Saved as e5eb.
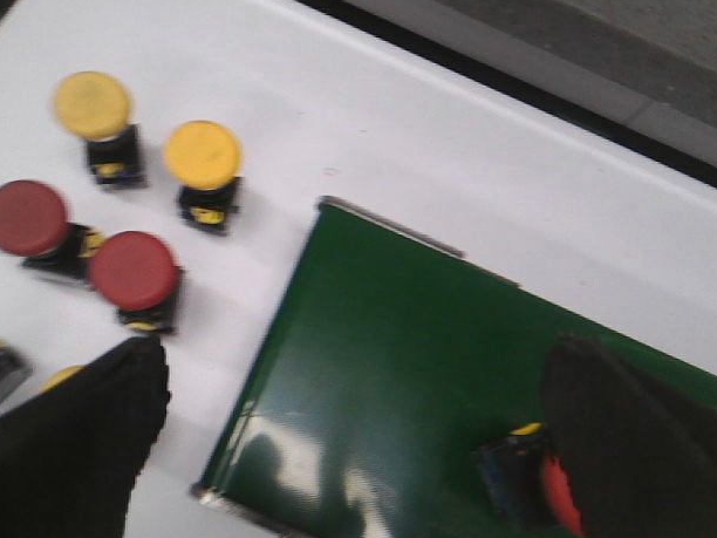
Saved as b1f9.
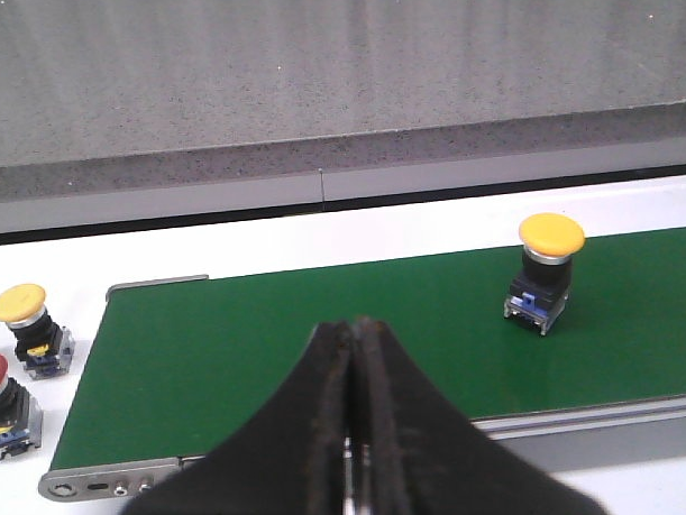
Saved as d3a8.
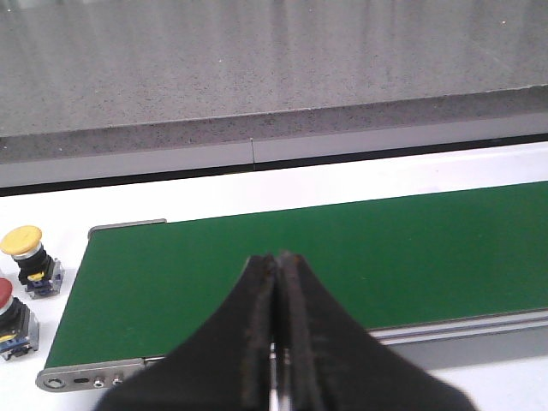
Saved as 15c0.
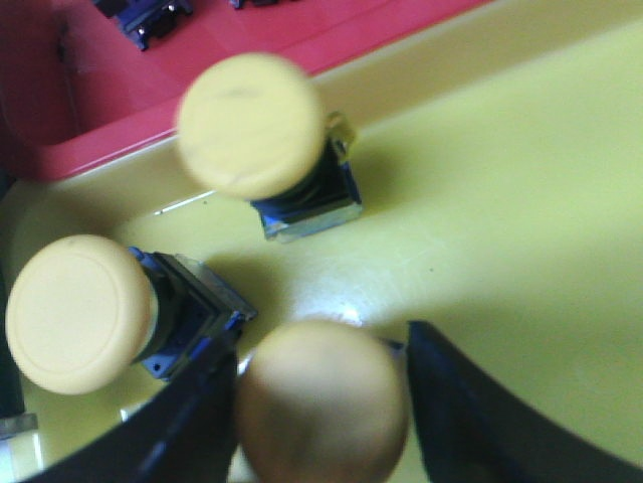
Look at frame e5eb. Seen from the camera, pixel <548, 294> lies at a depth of fifteen inches.
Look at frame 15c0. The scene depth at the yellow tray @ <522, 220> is seven inches.
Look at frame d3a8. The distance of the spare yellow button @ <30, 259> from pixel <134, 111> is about nine inches.
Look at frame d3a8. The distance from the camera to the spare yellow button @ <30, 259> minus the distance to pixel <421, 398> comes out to fourteen inches.
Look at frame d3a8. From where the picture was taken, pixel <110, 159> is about twenty-three inches away.
